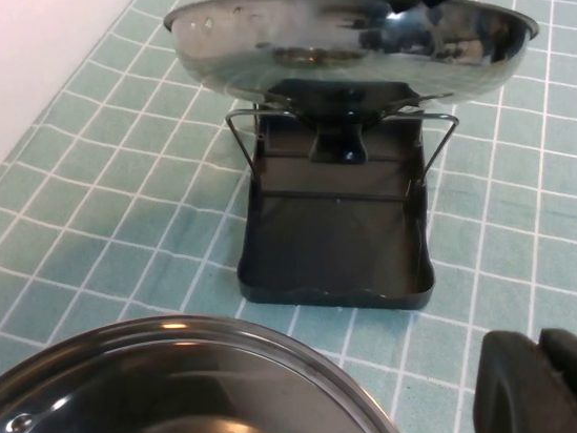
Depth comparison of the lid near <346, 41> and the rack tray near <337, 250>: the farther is the rack tray.
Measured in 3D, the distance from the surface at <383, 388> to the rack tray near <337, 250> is 12.2 centimeters.
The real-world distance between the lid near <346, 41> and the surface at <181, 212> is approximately 28.2 centimeters.
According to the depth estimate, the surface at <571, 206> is 54.3 centimeters from the camera.
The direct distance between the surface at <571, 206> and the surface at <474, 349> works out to 17.1 centimeters.
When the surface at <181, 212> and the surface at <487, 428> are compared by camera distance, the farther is the surface at <181, 212>.
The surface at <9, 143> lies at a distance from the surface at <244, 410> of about 35.6 centimeters.
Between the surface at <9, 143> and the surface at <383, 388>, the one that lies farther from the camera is the surface at <9, 143>.
